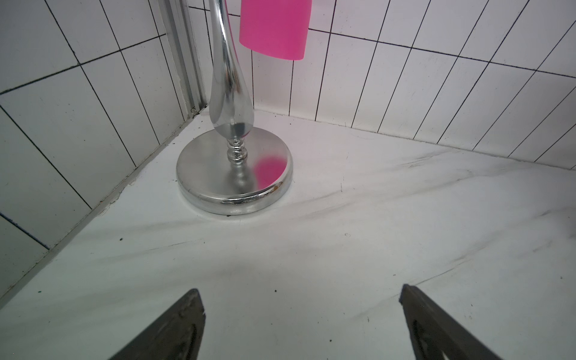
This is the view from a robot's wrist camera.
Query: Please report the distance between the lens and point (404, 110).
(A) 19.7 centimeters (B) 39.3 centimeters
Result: (B) 39.3 centimeters
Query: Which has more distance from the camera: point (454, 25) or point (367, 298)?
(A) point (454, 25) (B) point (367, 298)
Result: (A) point (454, 25)
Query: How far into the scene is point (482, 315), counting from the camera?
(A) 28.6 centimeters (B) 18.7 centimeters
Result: (B) 18.7 centimeters
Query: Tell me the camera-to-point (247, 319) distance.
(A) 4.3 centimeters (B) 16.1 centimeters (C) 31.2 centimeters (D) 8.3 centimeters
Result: (B) 16.1 centimeters
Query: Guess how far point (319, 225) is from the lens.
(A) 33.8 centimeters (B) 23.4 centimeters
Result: (B) 23.4 centimeters
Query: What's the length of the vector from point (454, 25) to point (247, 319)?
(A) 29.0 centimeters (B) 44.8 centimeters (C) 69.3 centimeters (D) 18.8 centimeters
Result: (B) 44.8 centimeters
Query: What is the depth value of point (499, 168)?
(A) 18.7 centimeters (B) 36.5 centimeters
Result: (B) 36.5 centimeters
